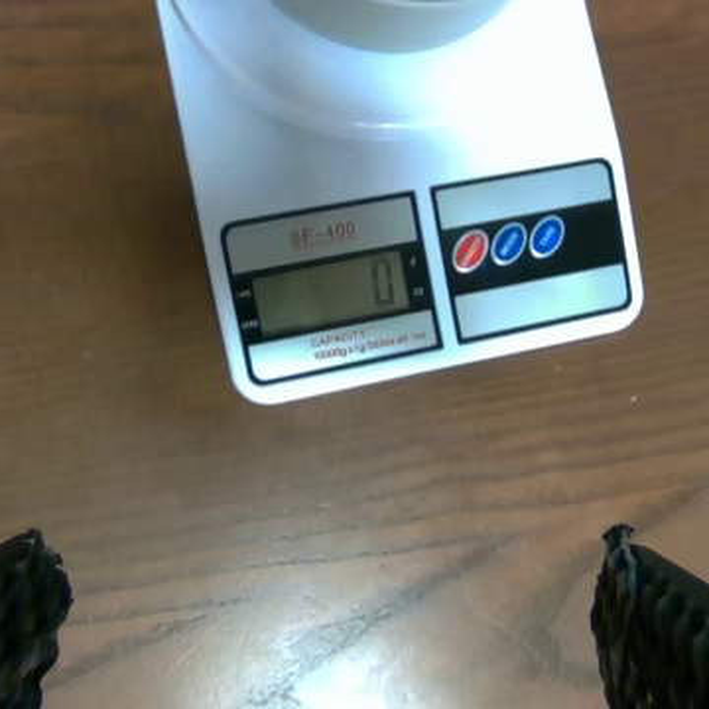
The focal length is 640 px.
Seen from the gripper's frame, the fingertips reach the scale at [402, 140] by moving 2.3 centimetres to the right, 4.2 centimetres up and 15.9 centimetres forward.
